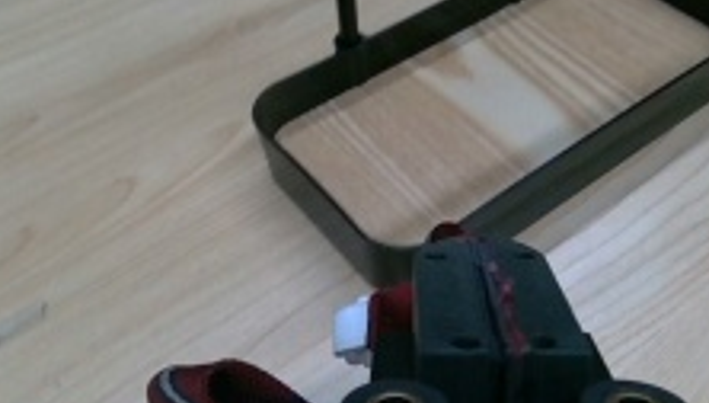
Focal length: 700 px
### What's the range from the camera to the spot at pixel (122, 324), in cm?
24.4cm, roughly.

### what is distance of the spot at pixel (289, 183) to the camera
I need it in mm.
It's 265mm away.

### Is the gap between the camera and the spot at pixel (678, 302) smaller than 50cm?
Yep

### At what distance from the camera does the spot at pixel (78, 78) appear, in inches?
I'd estimate 13.1in.

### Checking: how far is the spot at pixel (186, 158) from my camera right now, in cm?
Close to 29.4cm.

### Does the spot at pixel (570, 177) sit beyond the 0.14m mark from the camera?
Yep

